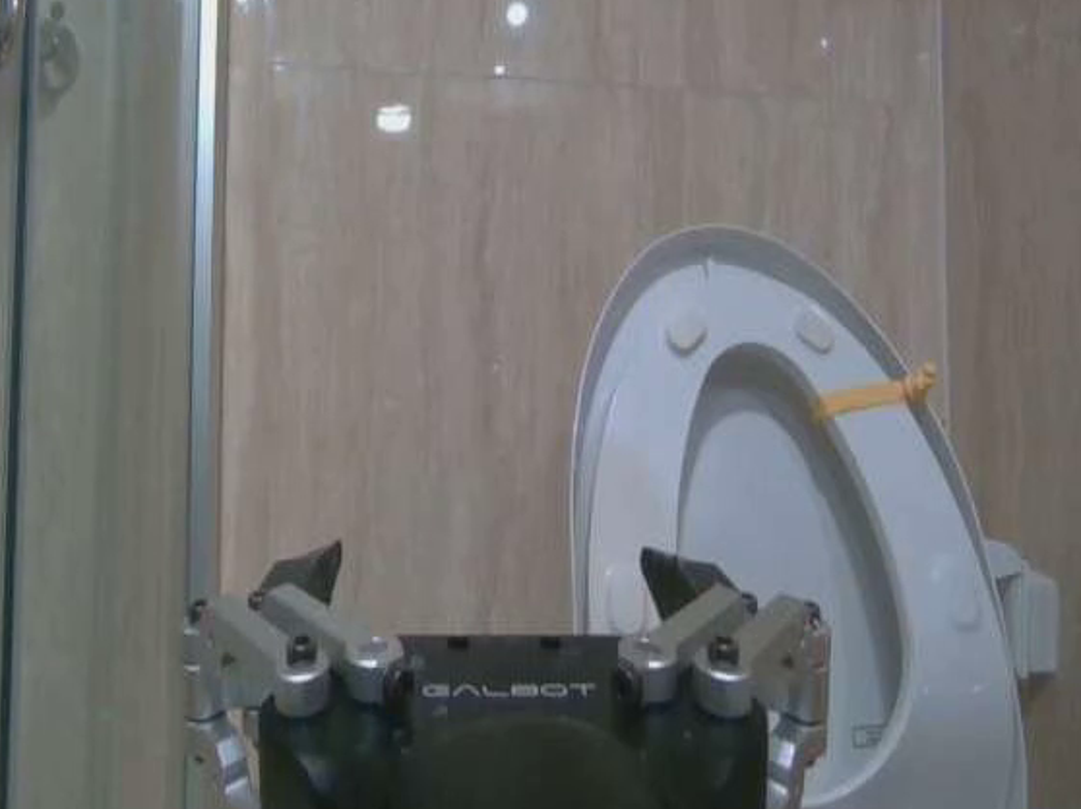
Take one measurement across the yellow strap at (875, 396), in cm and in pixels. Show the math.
Actual size ≈ 10.8 cm
Edges: (816, 415), (936, 378)
Size in the image = sqrt((936 - 816)^2 + (415 - 378)^2) = 126 px
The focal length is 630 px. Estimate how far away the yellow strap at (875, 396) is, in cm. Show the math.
Depth = focal length * actual size / size in the image = 630 * 10.8 / 126 = 54.0 cm
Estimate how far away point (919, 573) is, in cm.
52.2
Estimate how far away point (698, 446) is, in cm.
60.6
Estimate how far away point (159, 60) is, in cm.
69.4
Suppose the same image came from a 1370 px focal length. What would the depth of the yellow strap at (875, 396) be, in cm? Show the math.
Depth = focal length * actual size / size in the image = 1370 * 10.8 / 126 = 117.4 cm
